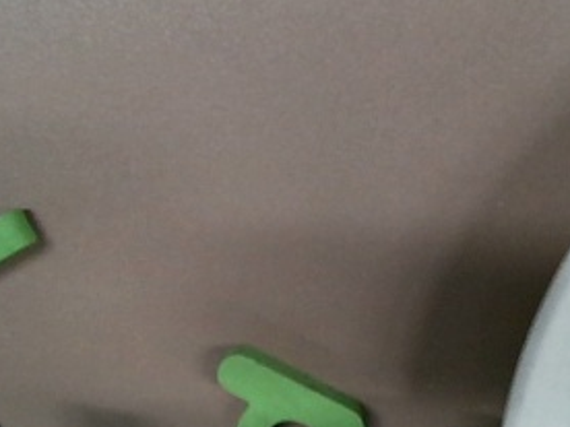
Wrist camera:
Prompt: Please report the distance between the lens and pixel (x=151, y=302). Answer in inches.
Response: Roughly 6.8 inches.

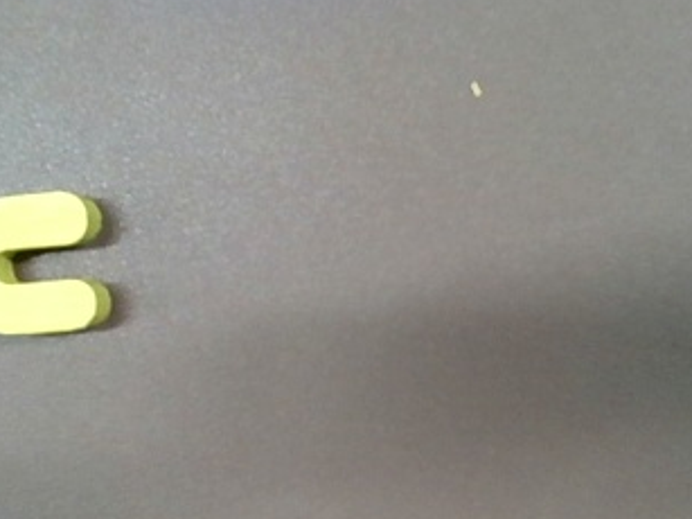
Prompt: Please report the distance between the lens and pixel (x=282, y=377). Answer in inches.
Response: Roughly 5.9 inches.

